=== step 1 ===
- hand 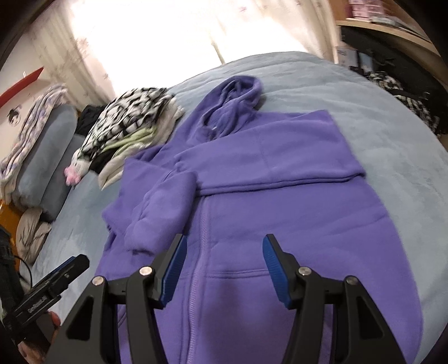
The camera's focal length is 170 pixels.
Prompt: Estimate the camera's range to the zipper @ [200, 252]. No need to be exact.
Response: 21 cm.

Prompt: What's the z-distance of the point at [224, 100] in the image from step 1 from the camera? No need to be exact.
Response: It's 46 cm away.

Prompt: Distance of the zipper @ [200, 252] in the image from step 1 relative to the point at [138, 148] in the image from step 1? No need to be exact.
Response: Around 34 cm.

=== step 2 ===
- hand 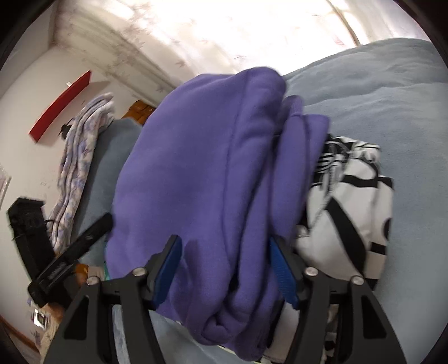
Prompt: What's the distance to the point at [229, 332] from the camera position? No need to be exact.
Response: Around 9 cm.

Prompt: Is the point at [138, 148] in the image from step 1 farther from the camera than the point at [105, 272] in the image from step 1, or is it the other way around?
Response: Farther: the point at [138, 148] in the image from step 1

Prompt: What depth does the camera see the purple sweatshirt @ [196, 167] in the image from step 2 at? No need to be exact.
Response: Somewhere near 13 cm.

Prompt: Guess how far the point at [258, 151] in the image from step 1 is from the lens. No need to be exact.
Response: 30 cm from the camera.

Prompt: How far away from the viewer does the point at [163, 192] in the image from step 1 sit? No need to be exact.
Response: 27 cm from the camera.

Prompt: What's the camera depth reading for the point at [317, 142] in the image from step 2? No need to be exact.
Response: It's about 14 cm away.

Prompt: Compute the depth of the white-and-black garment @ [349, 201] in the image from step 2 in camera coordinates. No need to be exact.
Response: Looks like 10 cm.

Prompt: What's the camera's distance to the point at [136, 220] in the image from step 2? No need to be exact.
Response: Approximately 13 cm.

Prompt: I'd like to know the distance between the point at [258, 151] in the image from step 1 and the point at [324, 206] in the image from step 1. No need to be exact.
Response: Estimated: 16 cm.

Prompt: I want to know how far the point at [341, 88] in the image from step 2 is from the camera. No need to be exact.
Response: The camera is 33 cm from the point at [341, 88] in the image from step 2.

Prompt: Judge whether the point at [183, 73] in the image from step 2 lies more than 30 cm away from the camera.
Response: yes

